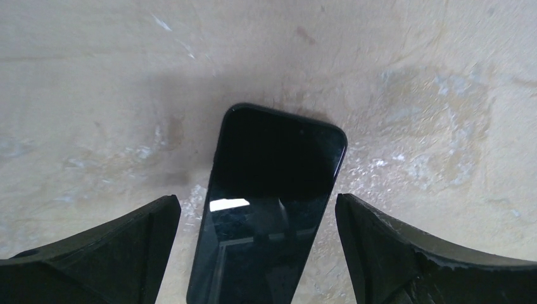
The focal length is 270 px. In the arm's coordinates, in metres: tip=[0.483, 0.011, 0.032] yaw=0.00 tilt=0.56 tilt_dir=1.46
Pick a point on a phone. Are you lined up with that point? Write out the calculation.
Phone: at (280, 153)
Spot straight below the gripper: (257, 192)
Gap right in the picture ≈ 0.013 m
Gap up in the picture ≈ 0.024 m
Picture right, in the arm's axes = (cos(yaw), sin(yaw)) = (cos(0.00), sin(0.00)) = (1.000, 0.000)
Picture up, in the arm's axes = (-sin(yaw), cos(yaw)) = (0.000, 1.000)
Move = gap right × picture right + gap up × picture up = 0.013 × (1.000, 0.000) + 0.024 × (0.000, 1.000) = (0.013, 0.024) m
Target = tip + move = (0.483, 0.011) + (0.013, 0.024) = (0.496, 0.035) m
Distance to move = √(0.013² + 0.024²) = 0.027 m
Lined up (within 0.02 m)? 0.027 ≥ 0.02, so no
